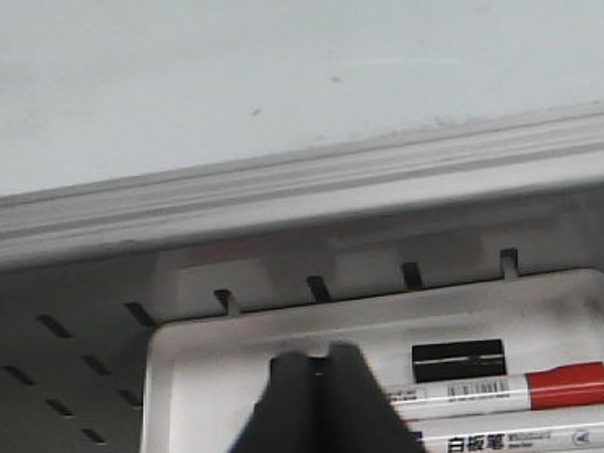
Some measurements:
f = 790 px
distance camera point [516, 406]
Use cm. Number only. 31.4
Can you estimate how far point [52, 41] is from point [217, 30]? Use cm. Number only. 4.3
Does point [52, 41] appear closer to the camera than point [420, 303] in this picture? Yep
